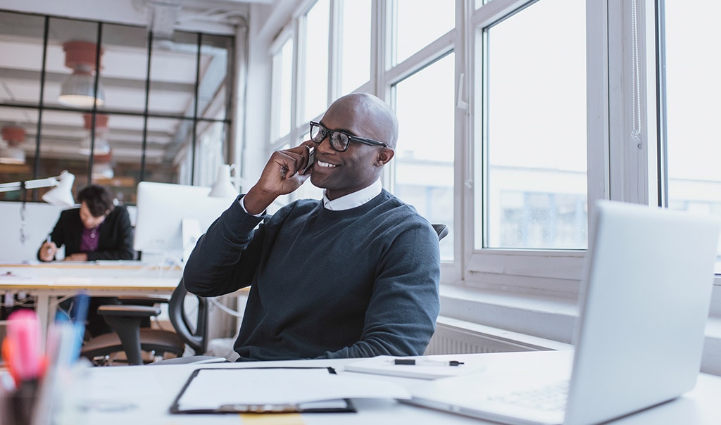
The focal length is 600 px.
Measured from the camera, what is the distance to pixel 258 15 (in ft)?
20.6

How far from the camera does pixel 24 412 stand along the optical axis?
503mm

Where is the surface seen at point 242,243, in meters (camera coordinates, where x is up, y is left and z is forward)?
(-0.08, 0.31, 1.60)

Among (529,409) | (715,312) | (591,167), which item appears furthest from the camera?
(591,167)

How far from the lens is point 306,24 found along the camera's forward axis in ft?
17.2

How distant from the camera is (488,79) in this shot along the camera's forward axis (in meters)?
2.58

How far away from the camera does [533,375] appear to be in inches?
39.6

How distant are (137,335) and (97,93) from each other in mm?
4710

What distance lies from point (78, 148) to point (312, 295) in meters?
5.68

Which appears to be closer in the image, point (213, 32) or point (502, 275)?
point (502, 275)

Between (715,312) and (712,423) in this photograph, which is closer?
(712,423)

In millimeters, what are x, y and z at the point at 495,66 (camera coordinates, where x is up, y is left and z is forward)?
(621, -573, 2555)

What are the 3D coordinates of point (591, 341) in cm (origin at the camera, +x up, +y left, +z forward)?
(-14, -25, 66)

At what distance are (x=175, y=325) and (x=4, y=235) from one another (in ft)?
13.8

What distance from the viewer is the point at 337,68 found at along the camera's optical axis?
433cm

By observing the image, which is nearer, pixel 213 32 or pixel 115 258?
pixel 115 258

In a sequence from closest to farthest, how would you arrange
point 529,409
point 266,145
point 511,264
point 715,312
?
point 529,409, point 715,312, point 511,264, point 266,145

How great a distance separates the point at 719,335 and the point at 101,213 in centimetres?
402

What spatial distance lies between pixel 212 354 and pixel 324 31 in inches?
104

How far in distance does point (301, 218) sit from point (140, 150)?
5.26 m

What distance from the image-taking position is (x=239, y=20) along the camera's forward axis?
21.3 ft

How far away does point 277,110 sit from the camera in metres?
6.12

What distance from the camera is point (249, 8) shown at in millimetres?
6316
